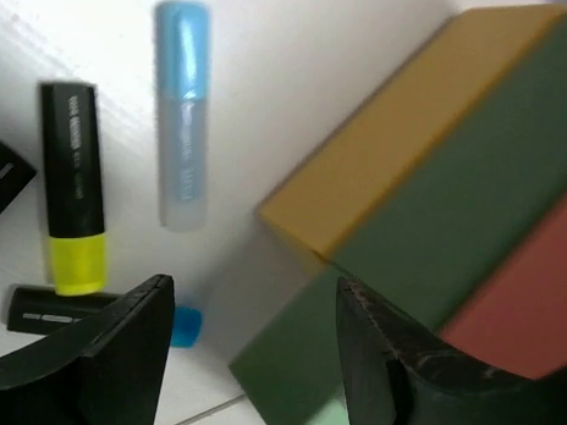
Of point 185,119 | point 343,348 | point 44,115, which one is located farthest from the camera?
point 185,119

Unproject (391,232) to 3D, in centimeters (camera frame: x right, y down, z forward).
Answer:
(5.1, 1.0, 22.7)

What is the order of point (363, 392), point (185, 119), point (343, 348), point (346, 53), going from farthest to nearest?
point (346, 53)
point (185, 119)
point (343, 348)
point (363, 392)

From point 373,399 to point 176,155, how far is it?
7.48 inches

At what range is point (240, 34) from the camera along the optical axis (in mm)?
261

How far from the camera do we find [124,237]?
263mm

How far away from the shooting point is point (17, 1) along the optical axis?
0.205m

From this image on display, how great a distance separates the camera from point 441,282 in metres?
0.192

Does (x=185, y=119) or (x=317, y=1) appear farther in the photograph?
(x=317, y=1)

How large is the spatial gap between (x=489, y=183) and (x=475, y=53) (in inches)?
4.43

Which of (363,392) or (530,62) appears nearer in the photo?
(363,392)

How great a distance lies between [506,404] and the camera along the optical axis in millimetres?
43

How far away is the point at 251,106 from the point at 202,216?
69 mm

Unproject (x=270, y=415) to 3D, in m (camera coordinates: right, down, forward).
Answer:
(-0.005, 0.084, 0.194)

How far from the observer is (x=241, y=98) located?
27.2cm

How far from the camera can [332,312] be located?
21.3cm

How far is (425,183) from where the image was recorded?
237 millimetres

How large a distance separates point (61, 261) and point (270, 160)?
0.132 m

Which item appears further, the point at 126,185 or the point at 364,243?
the point at 126,185

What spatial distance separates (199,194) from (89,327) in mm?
173

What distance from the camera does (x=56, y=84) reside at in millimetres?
214

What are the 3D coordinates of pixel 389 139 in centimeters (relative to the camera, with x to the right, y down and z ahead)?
(6.0, -4.1, 27.6)

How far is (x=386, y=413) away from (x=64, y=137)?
0.643 feet
